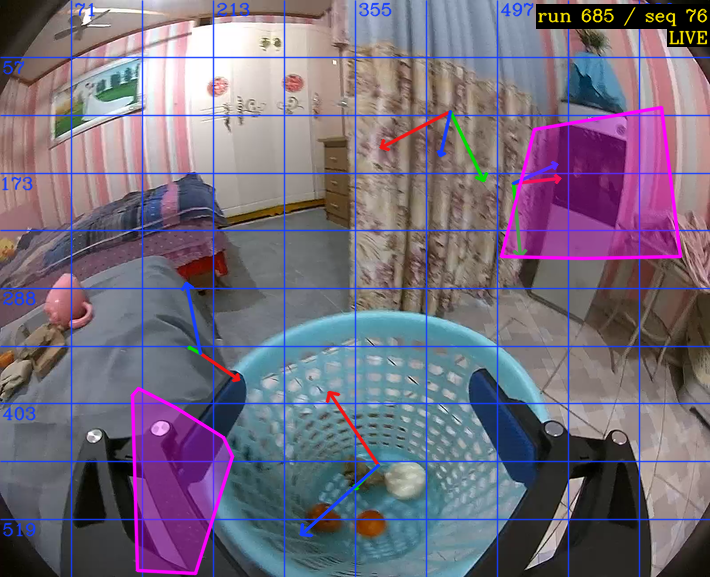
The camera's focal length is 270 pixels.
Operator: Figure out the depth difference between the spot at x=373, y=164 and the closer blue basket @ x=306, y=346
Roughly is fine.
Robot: 0.41 m
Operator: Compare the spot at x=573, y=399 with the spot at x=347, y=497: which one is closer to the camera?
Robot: the spot at x=347, y=497
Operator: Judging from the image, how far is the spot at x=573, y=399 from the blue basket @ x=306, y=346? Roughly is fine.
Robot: 0.94 m
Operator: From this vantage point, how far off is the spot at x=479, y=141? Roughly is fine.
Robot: 0.79 m
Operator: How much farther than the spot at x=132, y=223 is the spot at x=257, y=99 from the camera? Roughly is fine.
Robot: 1.11 m
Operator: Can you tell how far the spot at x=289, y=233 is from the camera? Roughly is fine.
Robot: 2.13 m
